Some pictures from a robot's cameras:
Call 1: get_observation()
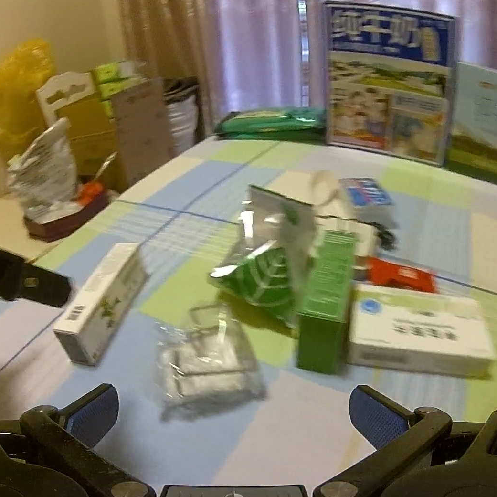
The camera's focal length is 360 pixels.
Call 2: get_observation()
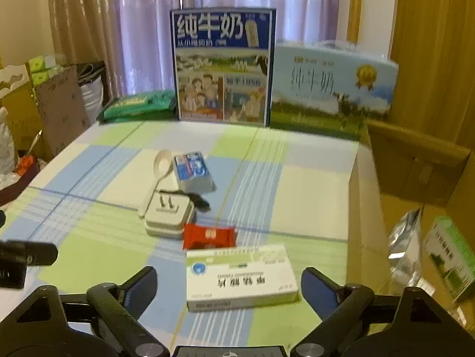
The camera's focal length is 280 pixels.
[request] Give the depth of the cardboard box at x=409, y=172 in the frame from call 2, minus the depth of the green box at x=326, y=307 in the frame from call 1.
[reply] 0.160 m
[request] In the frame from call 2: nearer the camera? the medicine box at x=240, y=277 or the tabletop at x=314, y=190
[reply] The medicine box
